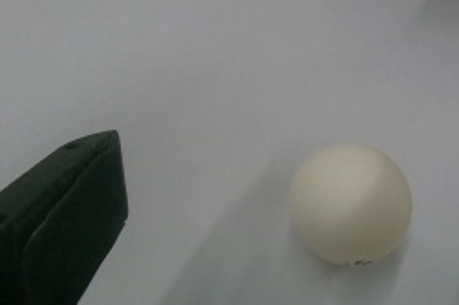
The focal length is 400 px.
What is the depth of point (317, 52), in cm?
21.2
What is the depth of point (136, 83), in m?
0.183
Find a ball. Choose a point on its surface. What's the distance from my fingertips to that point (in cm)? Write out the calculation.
Where the fingertips would meet: at (305, 143), depth ≈ 11.2 cm
Ball: at (350, 203), depth ≈ 12.0 cm
Forward = object depth − fingertip depth = 12.0 − 11.2 = 0.8 cm
Right of the fingertips ≈ 1.4 cm
Down from the fingertips ≈ 1.9 cm
Total distance = √(forward² + right² + down²) = √(0.8² + 1.4² + 1.9²) = 2.5 cm
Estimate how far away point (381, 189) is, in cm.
12.2
